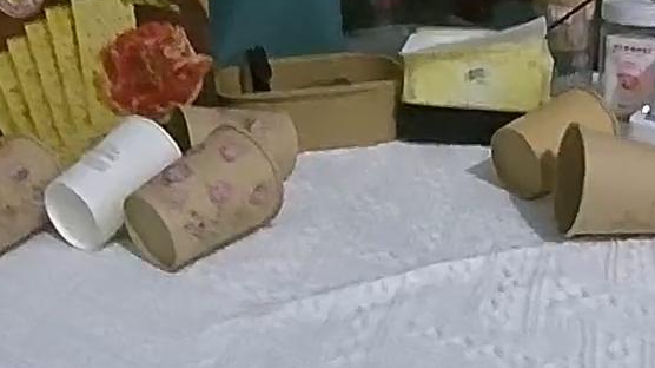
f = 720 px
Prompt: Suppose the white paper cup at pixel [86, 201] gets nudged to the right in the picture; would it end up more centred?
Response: Yes

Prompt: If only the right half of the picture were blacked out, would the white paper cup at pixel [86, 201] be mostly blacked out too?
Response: No

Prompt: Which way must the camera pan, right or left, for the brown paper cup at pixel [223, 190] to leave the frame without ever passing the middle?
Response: Right

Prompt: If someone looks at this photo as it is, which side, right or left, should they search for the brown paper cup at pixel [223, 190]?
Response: Left

